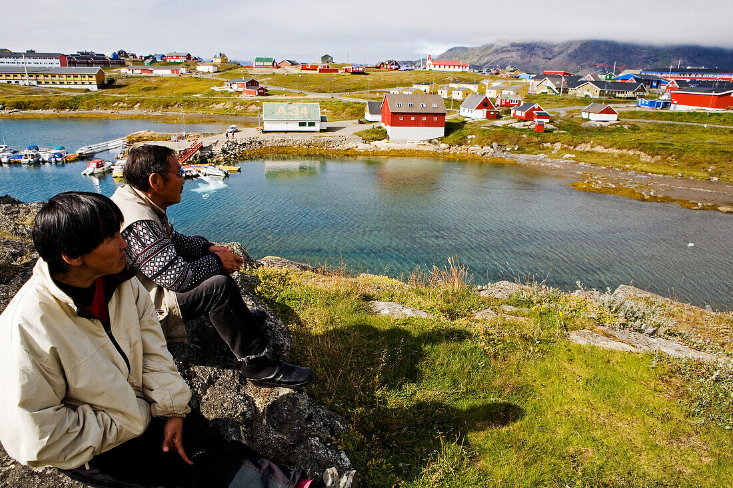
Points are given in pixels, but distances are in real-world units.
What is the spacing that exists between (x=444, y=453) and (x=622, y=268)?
18.3 meters

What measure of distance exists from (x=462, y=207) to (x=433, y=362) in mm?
24070

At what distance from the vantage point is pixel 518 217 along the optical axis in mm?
26094

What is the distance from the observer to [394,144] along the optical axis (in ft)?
167

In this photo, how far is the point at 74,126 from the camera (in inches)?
2539

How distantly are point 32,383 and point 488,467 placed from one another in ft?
12.1

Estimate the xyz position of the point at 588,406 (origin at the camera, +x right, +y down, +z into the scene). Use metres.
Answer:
(2.64, 1.94, 4.77)

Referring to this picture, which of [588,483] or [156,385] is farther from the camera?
[588,483]

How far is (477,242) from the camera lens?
70.2 feet

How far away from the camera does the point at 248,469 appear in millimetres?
2723

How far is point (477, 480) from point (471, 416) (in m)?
0.82

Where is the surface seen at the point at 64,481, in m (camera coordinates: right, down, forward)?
(-2.10, 1.65, 2.78)

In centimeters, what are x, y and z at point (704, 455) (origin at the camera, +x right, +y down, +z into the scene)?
(353, 222, 418)

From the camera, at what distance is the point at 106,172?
37781 mm

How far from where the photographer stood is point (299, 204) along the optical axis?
1112 inches

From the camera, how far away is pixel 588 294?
9.64 meters

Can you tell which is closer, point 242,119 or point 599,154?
point 599,154

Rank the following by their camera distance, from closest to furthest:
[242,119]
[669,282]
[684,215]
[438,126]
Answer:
[669,282] < [684,215] < [438,126] < [242,119]

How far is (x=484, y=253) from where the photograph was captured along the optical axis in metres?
19.9

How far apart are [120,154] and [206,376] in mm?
47985

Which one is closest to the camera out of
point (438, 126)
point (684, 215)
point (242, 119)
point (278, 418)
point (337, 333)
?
point (278, 418)

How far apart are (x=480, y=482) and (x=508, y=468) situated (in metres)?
0.36

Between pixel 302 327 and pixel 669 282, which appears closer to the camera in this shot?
pixel 302 327
